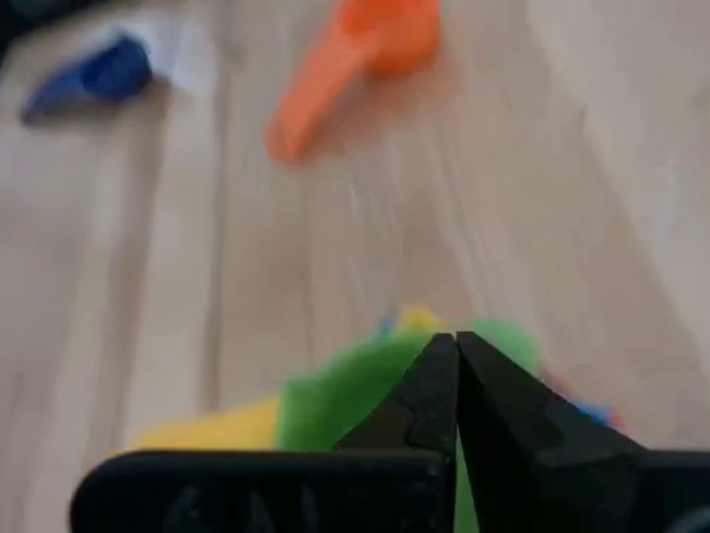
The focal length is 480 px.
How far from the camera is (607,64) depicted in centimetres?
22.5

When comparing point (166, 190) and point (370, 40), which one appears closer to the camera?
point (370, 40)

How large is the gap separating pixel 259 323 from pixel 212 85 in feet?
0.618

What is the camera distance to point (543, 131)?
0.220 metres

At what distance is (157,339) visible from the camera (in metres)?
0.243

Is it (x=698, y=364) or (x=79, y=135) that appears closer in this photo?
(x=698, y=364)

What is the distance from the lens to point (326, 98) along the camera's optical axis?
25.5 centimetres

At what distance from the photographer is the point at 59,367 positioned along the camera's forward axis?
10.16 inches

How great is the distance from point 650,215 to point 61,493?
27.7 centimetres

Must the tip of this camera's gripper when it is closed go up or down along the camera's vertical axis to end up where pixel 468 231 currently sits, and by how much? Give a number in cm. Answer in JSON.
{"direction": "up", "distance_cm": 3.5}

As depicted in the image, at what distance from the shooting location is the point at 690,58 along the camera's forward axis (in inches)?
8.23

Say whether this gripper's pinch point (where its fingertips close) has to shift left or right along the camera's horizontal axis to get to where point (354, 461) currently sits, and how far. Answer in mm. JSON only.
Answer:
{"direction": "left", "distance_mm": 22}

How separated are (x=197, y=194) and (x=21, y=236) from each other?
0.129 m

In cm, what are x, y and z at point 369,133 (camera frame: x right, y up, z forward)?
(0.8, 7.1, 25.9)

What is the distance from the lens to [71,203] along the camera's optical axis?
1.061ft

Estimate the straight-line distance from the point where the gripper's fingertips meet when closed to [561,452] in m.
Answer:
0.053

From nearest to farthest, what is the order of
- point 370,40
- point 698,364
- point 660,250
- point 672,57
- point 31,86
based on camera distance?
point 698,364 → point 660,250 → point 672,57 → point 370,40 → point 31,86

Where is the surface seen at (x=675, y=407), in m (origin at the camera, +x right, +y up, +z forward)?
(0.107, -0.047, 0.148)

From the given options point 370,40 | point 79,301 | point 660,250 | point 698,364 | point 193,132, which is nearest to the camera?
point 698,364

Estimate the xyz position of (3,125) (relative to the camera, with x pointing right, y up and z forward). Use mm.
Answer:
(-273, 110, 405)

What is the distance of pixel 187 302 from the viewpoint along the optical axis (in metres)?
0.248

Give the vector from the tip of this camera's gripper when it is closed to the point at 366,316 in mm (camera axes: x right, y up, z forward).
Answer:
(-17, -2, 100)

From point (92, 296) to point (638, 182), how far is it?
27.8 cm

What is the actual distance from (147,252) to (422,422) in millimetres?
246

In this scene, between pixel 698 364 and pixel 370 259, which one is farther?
pixel 370 259

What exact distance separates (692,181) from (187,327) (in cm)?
23.4

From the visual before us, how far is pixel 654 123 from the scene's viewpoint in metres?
0.200
